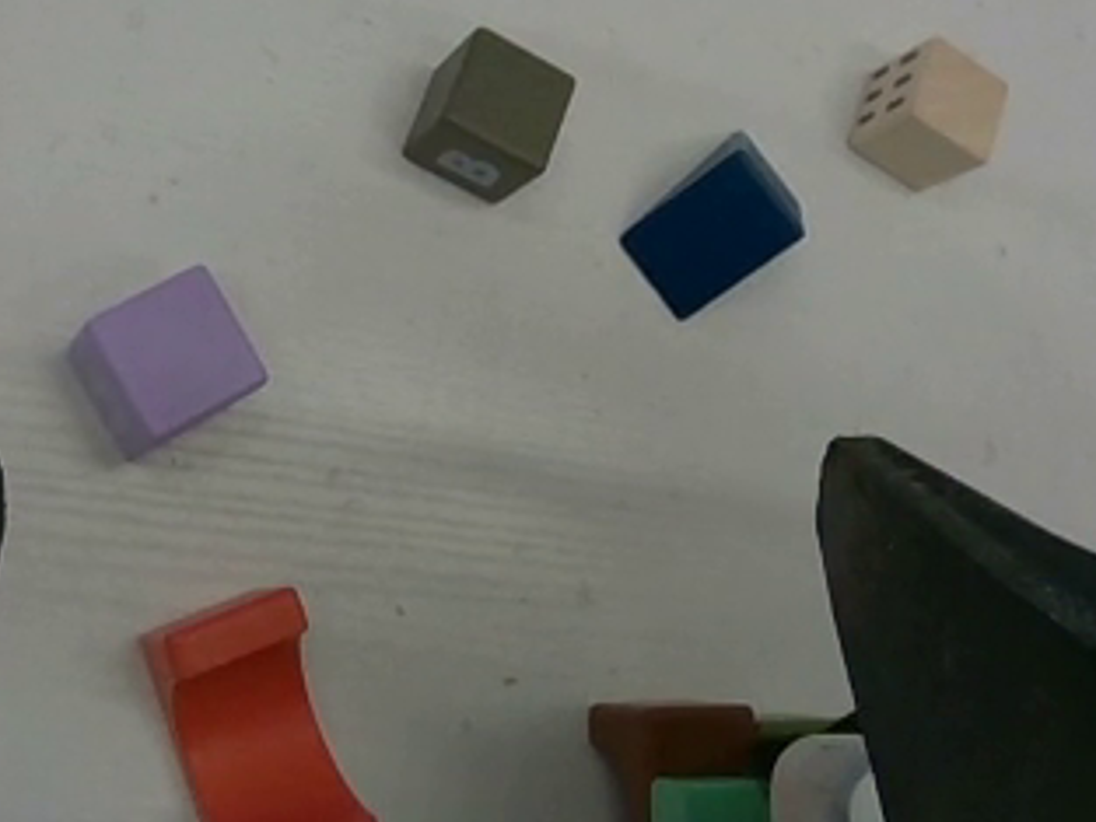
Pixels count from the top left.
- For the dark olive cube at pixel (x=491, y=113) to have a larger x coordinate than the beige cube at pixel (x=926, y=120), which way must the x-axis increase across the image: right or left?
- left
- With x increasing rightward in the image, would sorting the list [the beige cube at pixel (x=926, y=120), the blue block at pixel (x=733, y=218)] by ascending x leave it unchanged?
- no
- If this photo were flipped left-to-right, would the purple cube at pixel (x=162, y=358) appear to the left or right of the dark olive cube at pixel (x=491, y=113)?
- right
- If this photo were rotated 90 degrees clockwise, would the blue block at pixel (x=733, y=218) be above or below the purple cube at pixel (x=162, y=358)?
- below
